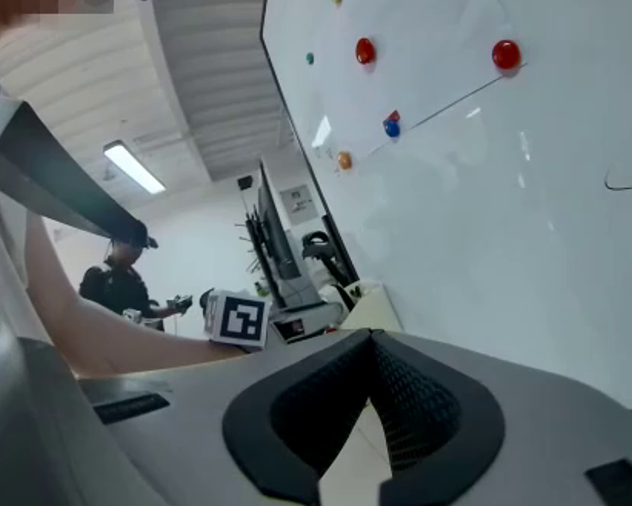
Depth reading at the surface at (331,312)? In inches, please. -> 14.6 in
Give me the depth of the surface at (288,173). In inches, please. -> 142.4 in
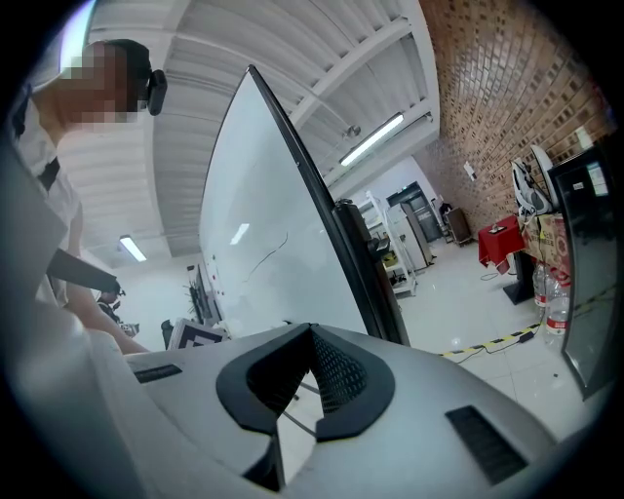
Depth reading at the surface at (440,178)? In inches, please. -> 129.2 in
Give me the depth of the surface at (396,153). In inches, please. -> 94.7 in
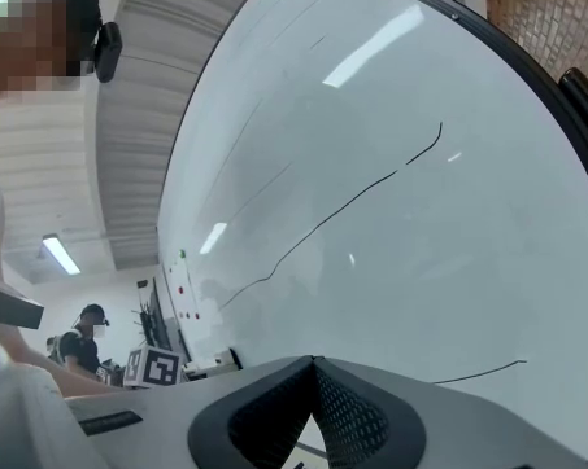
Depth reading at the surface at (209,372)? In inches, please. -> 11.4 in
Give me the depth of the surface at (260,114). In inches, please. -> 10.0 in
